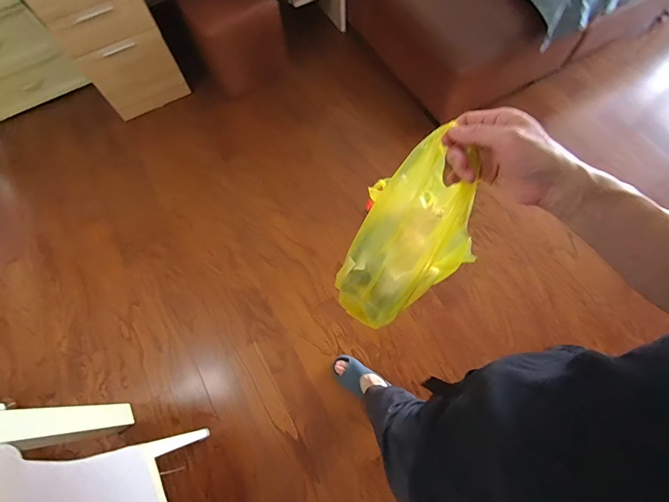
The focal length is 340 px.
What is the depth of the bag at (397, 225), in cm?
51.5
